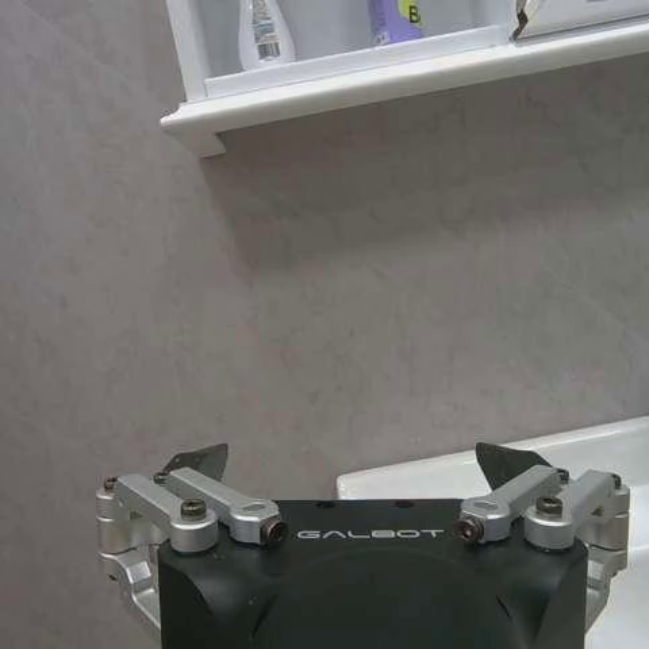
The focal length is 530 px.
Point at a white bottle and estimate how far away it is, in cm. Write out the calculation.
Position in the image: (264, 34)
Edges: (240, 35), (288, 30)
Span in pixels = √((288 - 240)² + (35 - 30)²) = 48 px
Actual span ≈ 4.3 cm
Depth = focal length · actual span / span in pixels = 530 · 4.3 / 48 = 47.5 cm
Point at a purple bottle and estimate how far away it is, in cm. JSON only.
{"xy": [394, 30], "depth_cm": 45.3}
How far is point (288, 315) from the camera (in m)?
0.56
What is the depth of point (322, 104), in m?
0.41
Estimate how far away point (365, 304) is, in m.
0.56
